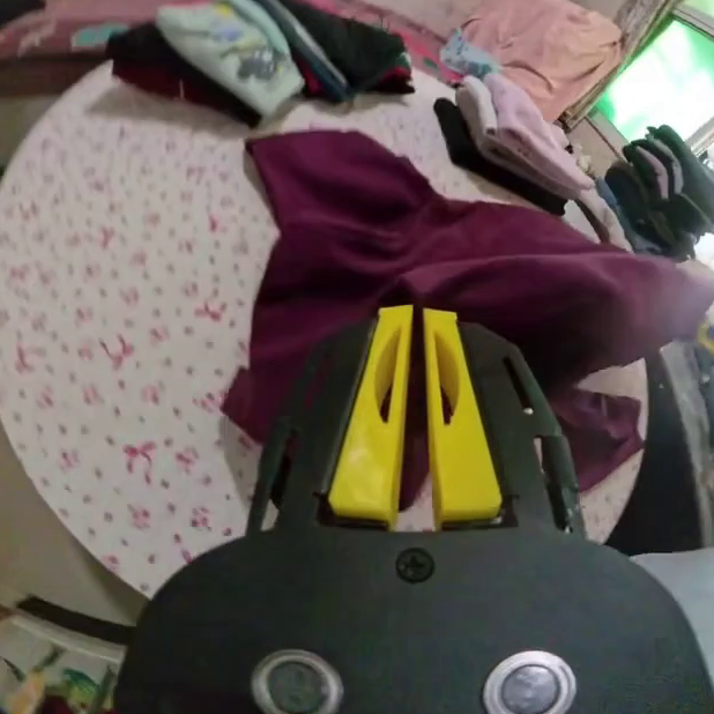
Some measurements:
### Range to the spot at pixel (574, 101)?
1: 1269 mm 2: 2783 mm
1: 1269 mm

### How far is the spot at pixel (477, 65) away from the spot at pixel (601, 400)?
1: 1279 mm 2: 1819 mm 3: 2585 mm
2: 1819 mm

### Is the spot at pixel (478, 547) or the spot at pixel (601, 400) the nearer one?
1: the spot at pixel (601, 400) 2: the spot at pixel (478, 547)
2: the spot at pixel (478, 547)

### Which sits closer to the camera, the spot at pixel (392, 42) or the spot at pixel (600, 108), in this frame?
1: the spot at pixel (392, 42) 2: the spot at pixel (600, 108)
1: the spot at pixel (392, 42)

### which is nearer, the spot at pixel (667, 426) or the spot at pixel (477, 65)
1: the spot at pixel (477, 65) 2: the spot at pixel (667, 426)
2: the spot at pixel (667, 426)

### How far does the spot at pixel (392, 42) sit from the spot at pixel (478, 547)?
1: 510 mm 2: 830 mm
2: 830 mm

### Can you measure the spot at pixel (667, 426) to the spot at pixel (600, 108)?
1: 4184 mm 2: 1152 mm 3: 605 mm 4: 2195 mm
4: 2195 mm

